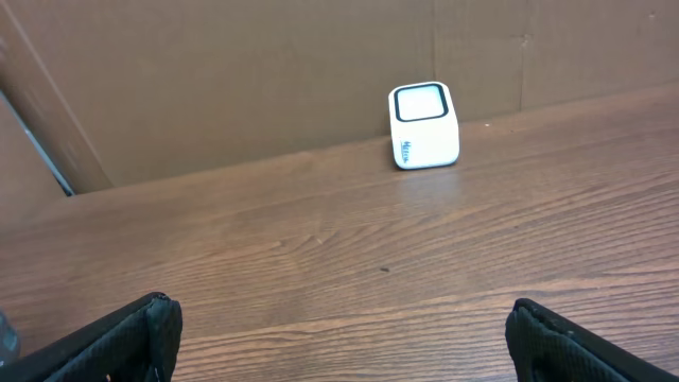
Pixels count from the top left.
[request] What's the camera's distance to the surface at (427, 186) (inches)?
[reply] ~18.0 inches.
[request] Which is at less depth: the surface at (115, 138) or the surface at (307, 47)?
[reply] The surface at (307, 47).
[request] What's the camera's distance to the surface at (311, 196) (inches)?
[reply] ~19.4 inches.
